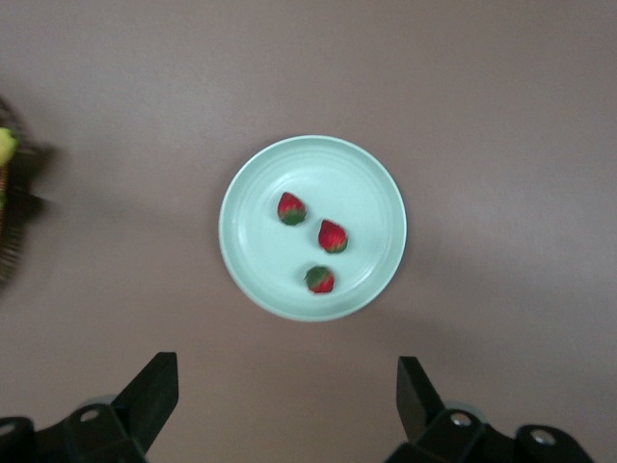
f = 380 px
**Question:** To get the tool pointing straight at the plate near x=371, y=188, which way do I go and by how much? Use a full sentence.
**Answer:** To face the plate near x=371, y=188 head-on, the hand should translate 7.5 centimetres to the right and 9.2 centimetres up.

